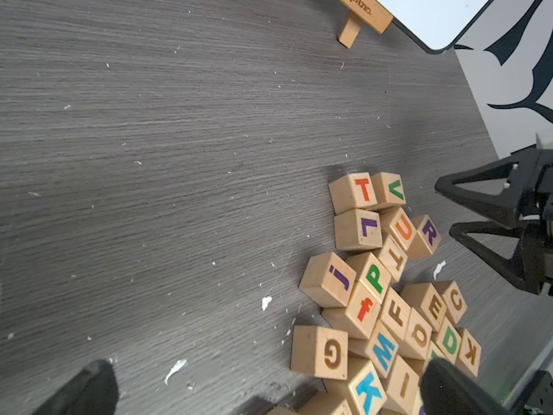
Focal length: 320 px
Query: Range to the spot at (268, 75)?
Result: ~12.4 inches
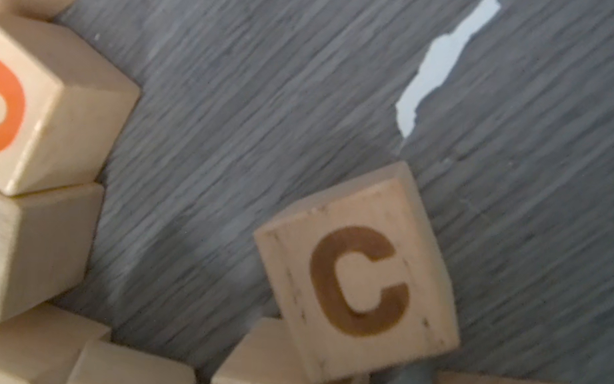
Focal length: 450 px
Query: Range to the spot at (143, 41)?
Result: ~4.6 inches
